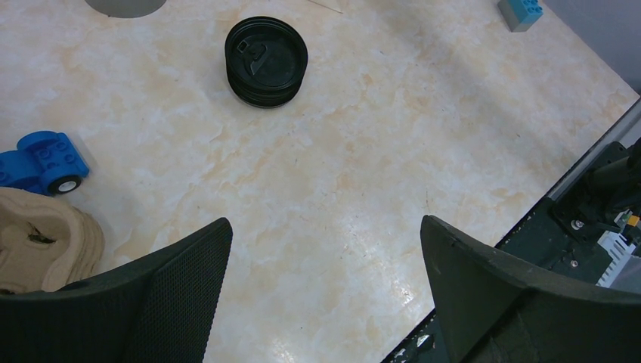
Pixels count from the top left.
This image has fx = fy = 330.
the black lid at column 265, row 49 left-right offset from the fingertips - left by 7.0 centimetres
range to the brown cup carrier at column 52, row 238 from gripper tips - 27.1 centimetres
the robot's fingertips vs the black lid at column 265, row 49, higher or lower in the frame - lower
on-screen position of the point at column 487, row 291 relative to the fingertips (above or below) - below
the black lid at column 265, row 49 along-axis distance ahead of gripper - 27.9 centimetres
